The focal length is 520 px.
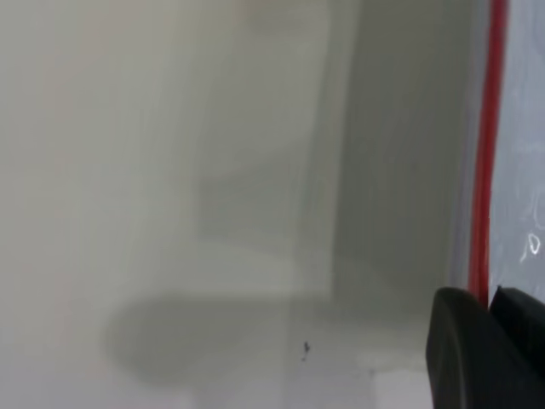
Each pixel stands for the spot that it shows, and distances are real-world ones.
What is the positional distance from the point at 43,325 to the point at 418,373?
0.148m

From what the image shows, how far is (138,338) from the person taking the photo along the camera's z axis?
20.6cm

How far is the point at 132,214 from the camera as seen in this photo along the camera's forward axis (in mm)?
215

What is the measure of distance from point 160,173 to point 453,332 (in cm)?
14.6

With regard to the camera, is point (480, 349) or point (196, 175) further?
point (196, 175)

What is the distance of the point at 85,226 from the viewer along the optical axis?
21.2 centimetres

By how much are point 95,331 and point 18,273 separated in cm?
3.8

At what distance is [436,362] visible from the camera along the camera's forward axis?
12.0 centimetres

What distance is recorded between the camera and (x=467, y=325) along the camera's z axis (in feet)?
0.355

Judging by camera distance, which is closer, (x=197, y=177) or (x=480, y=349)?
(x=480, y=349)

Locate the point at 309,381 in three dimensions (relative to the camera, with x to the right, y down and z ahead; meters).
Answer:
(0.012, 0.068, 0.208)

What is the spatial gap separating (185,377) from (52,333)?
5.4 cm

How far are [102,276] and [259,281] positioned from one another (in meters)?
0.063

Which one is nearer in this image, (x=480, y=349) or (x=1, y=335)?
(x=480, y=349)

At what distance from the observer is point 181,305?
21.0 cm

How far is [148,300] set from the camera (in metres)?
0.209

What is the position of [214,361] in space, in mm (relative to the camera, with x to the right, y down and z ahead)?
(-25, 60, 207)

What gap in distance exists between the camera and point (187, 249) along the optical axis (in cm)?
21.5

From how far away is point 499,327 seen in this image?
0.351 ft

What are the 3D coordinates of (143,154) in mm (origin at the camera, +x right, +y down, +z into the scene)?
(-56, -23, 219)
